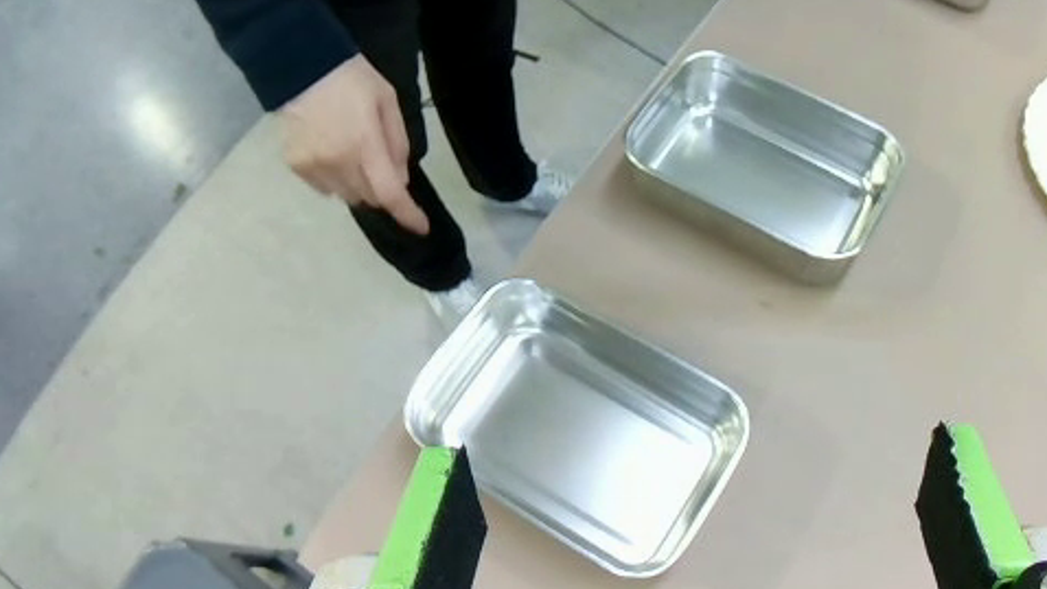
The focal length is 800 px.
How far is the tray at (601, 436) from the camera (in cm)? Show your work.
Actual size ≈ 13.0 cm
Edge pixels: (521, 514), (629, 336)
Apparent size = √((629 − 521)² + (514 − 336)²) = 208 px
Depth = focal length × actual size / apparent size = 800 × 13.0 / 208 = 50.0 cm
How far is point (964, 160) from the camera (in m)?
0.623
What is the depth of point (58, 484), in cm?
131.0
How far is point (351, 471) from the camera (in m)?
1.382
